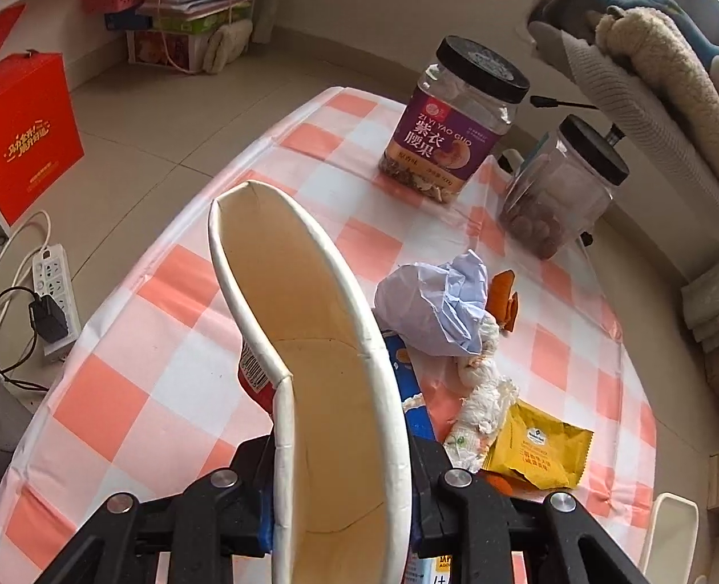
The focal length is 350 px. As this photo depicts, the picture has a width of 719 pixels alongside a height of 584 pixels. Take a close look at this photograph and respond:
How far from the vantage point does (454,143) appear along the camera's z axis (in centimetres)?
31.3

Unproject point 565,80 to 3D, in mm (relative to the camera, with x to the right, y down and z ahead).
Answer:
(672, -705, 848)

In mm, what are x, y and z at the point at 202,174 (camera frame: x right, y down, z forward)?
(-324, -254, 658)

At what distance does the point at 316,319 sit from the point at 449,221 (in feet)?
0.98

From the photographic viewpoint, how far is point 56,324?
0.36 m

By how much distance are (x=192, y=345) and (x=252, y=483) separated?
0.18 meters

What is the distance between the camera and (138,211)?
56.7cm

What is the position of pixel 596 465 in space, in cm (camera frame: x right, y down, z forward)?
(25.3, 17.2, 27.3)

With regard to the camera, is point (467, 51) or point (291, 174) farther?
point (291, 174)

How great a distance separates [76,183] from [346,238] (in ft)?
2.21

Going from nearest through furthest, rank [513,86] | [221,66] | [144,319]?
[144,319], [513,86], [221,66]

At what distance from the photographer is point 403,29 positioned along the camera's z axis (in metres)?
0.91

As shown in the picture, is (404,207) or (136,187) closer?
(404,207)

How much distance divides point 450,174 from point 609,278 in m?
0.93

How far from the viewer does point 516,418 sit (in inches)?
10.43

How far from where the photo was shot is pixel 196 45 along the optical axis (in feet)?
2.54

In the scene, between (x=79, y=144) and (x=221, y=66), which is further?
(x=221, y=66)

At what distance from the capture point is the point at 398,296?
0.24 metres

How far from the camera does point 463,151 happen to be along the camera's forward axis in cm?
31.5

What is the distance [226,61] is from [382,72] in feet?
1.73

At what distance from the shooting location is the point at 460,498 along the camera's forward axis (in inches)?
2.53

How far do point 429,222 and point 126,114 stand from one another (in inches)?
34.18

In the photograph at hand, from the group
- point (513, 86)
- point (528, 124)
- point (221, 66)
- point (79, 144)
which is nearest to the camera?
point (513, 86)
